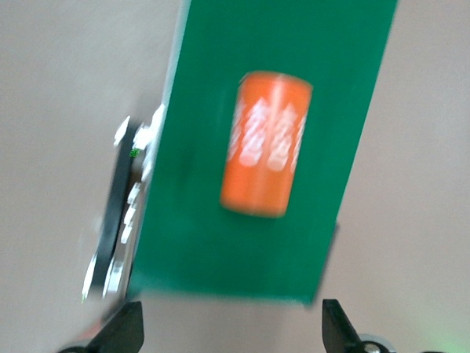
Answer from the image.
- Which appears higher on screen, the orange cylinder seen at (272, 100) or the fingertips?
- The orange cylinder seen at (272, 100).
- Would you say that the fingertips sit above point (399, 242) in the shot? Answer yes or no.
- No.
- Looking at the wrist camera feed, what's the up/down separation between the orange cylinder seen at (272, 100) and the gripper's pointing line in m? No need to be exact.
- Up: 0.12 meters.
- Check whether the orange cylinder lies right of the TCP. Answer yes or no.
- Yes.
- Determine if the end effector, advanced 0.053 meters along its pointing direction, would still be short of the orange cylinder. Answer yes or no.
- No.
